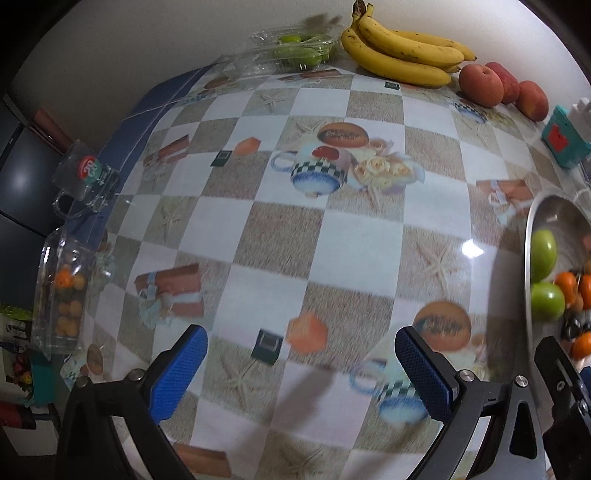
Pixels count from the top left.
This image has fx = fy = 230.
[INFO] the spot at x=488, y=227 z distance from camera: 151 millimeters
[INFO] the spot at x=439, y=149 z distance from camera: 180 millimeters
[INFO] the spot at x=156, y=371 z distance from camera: 65 millimeters
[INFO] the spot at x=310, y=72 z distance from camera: 255 millimeters
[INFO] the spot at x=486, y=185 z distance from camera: 160 millimeters
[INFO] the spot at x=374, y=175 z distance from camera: 184 millimeters
